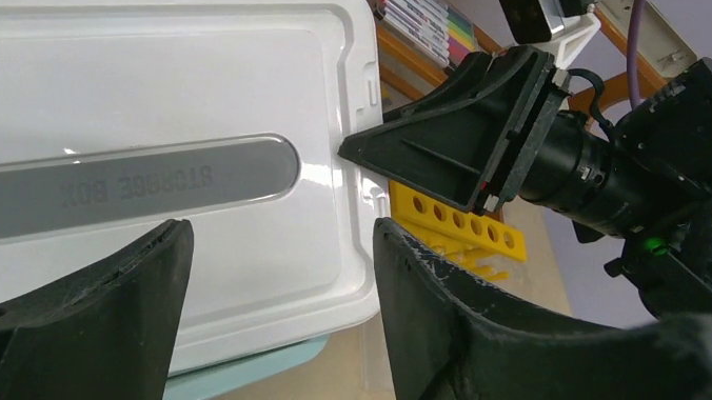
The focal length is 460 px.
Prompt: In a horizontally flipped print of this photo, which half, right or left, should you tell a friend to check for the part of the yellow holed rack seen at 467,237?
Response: left

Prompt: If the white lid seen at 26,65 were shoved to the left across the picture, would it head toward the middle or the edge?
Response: the edge

